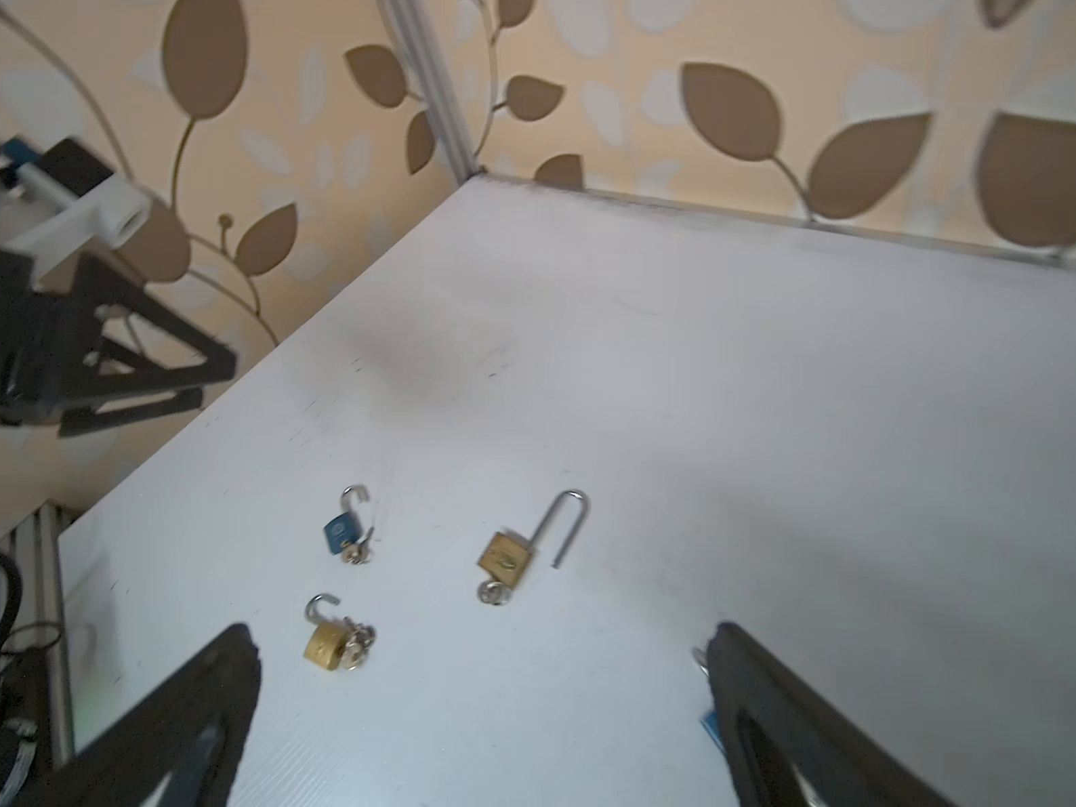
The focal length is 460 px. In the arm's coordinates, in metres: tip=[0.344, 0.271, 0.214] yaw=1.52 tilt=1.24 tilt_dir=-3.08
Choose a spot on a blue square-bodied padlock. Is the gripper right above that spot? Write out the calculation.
Blue square-bodied padlock: at (343, 531)
Spot straight below the gripper: (605, 770)
Gap right in the image ≈ -0.185 m
Gap up in the image ≈ 0.154 m
Image right, in the arm's axes = (cos(yaw), sin(yaw)) = (cos(1.52), sin(1.52)) = (0.051, 0.999)
Image up, in the arm's axes = (-sin(yaw), cos(yaw)) = (-0.999, 0.051)
Move = gap right × image right + gap up × image up = -0.185 × (0.051, 0.999) + 0.154 × (-0.999, 0.051) = (-0.163, -0.177) m
Target = tip + move = (0.344, 0.271) + (-0.163, -0.177) = (0.181, 0.094) m
Distance to move = √((-0.163)² + (-0.177)²) = 0.241 m
Lined up (within 0.02 m)? 0.241 ≥ 0.02, so no
